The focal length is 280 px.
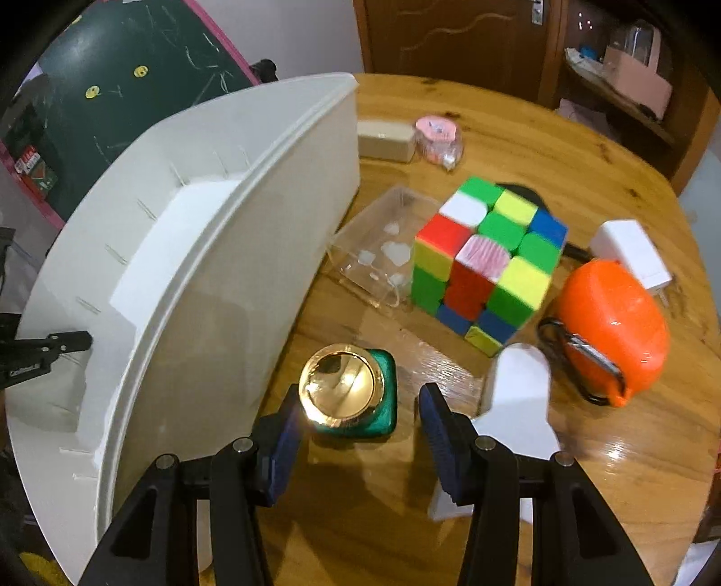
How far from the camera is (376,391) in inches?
3.89

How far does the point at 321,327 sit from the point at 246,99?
0.19 meters

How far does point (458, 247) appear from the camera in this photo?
0.326 feet

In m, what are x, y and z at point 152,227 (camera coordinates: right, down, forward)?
(-0.230, -0.100, 0.226)

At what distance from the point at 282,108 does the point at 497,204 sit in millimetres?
168

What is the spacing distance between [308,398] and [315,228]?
89mm

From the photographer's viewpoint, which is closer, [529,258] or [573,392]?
[529,258]

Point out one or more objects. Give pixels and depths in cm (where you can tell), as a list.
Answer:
- beige block (385,139): 19.3 cm
- orange case (609,333)
- round wooden table (518,135): 22.4 cm
- pink tape roll (440,135): 19.8 cm
- gold cap (349,390): 10.0 cm
- colour cube (487,261): 9.5 cm

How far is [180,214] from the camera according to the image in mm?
225

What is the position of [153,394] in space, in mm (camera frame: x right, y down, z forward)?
(-63, 22, 63)

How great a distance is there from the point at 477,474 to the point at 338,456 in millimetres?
76

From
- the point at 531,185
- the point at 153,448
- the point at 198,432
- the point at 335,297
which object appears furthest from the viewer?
the point at 531,185

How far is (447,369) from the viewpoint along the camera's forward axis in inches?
5.33

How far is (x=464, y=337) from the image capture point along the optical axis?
0.14 metres

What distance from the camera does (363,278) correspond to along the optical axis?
0.16 meters

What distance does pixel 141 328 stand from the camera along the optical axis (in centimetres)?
17.2

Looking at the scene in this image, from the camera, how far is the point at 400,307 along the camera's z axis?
15.3 centimetres

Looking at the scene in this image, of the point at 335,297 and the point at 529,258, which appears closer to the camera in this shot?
the point at 529,258
